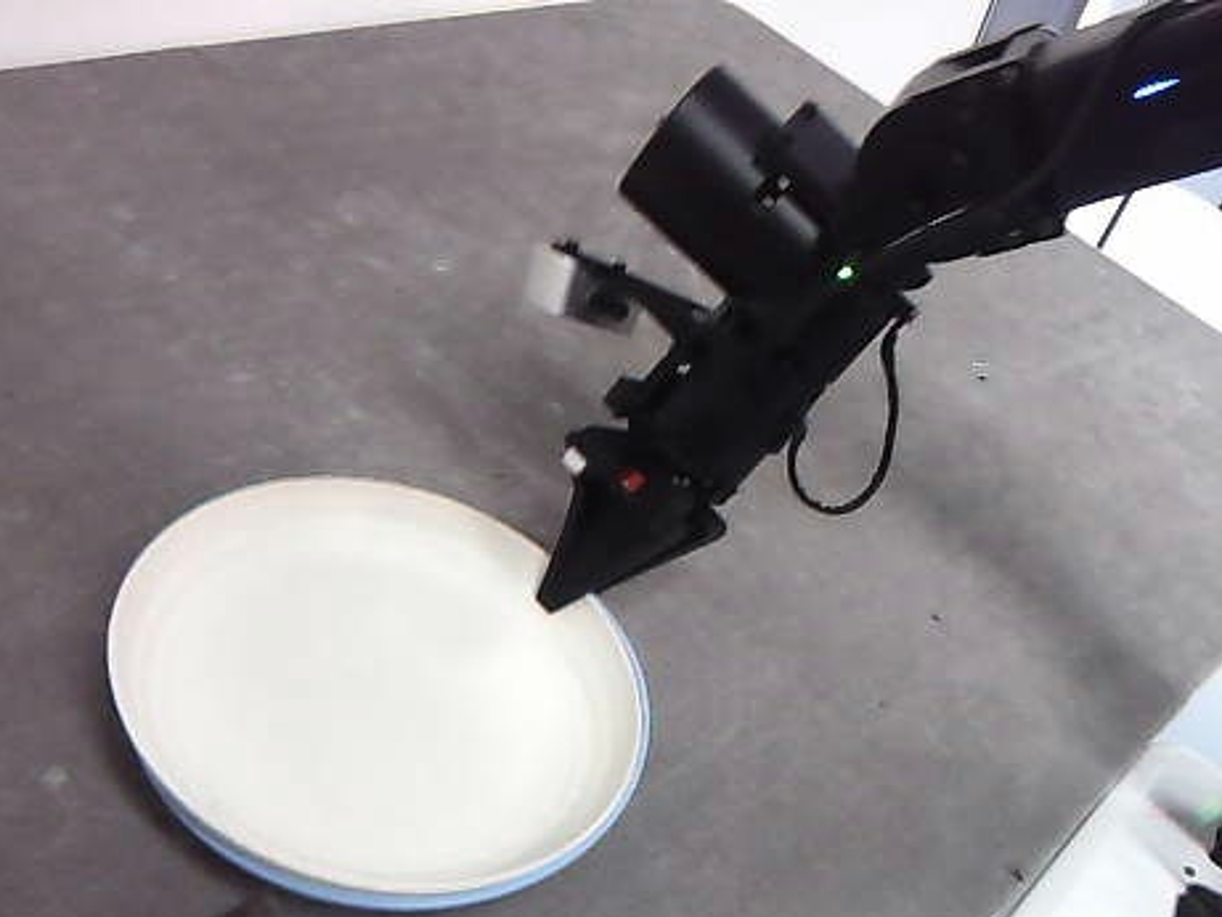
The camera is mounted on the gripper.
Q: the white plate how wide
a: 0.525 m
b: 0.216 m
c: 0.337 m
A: b
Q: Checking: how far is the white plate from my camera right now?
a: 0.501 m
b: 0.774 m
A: a
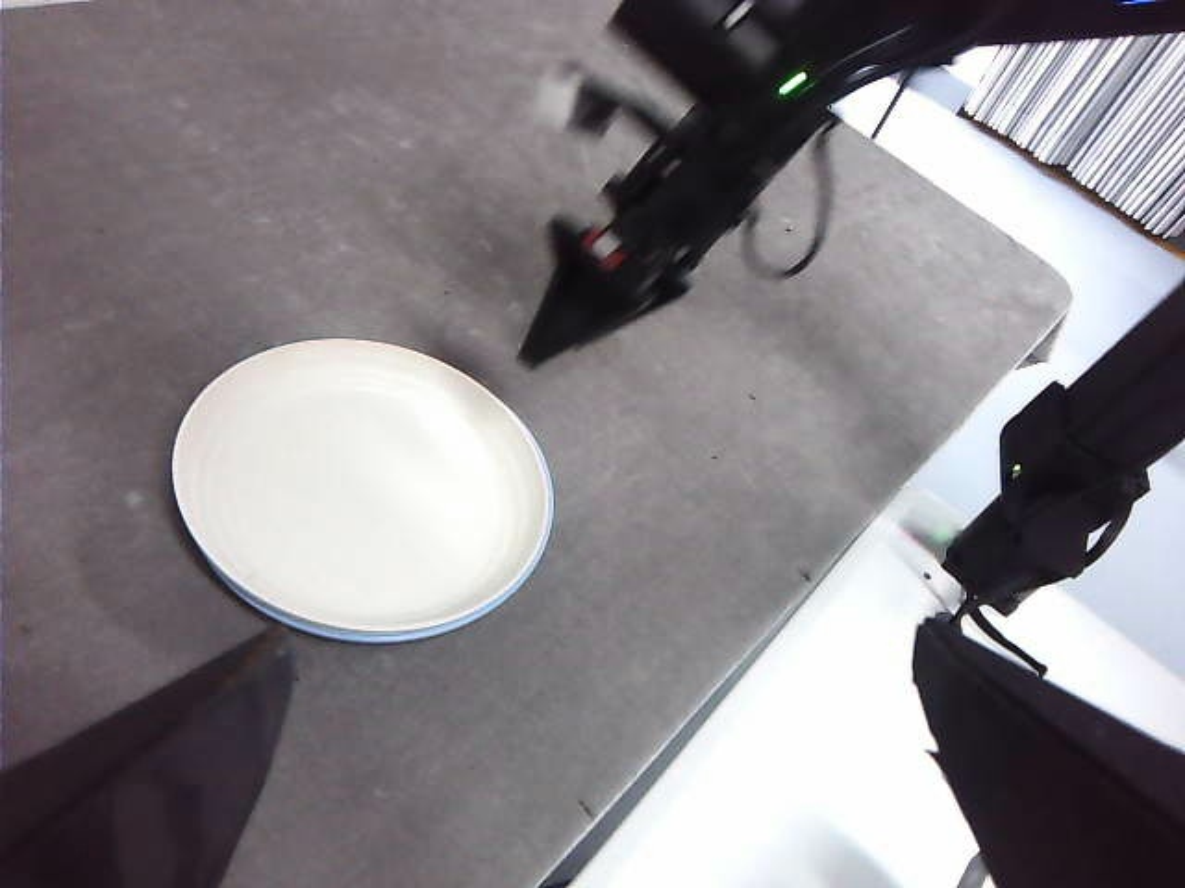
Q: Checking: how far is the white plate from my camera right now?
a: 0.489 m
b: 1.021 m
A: a
